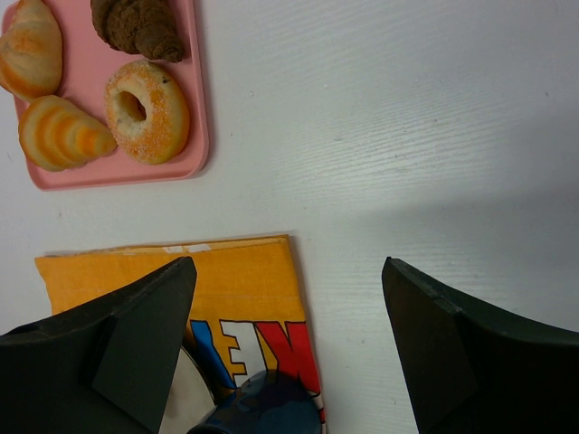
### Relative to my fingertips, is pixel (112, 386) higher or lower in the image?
lower

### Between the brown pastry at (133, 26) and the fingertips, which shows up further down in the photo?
the fingertips

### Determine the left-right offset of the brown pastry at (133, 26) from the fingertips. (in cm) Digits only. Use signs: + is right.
-12.7

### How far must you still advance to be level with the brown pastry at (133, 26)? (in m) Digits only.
0.224

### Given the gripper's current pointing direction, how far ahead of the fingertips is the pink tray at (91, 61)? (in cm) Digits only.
28.8

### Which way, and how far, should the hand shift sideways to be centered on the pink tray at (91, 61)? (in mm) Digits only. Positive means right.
-210

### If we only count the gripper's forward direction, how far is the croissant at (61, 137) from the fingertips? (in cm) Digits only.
21.5

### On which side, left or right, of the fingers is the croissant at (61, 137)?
left

